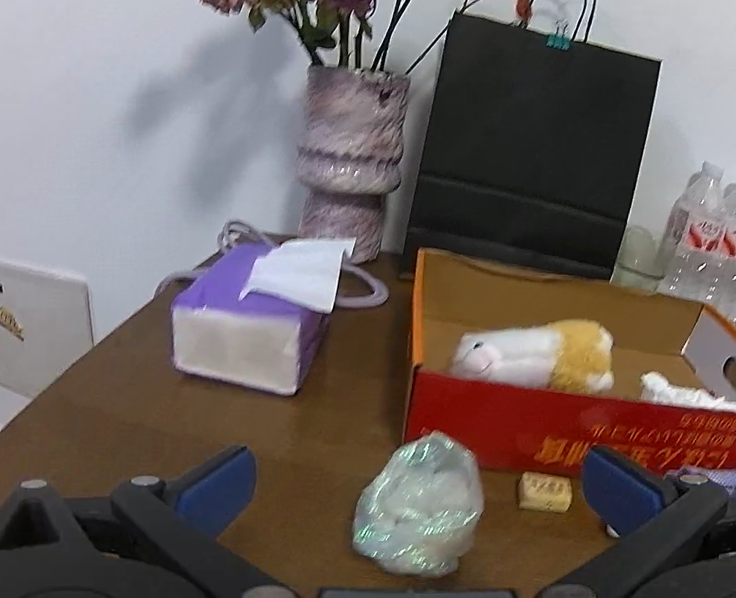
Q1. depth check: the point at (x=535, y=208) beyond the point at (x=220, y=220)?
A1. no

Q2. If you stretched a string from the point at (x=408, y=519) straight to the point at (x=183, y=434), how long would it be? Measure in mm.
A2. 170 mm

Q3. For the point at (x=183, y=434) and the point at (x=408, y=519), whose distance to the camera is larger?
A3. the point at (x=183, y=434)

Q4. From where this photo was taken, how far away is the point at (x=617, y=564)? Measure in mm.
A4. 62 mm

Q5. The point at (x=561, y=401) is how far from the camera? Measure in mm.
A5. 283 mm

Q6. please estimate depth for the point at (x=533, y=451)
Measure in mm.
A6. 302 mm

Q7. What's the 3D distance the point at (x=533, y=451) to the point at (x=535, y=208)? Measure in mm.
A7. 341 mm

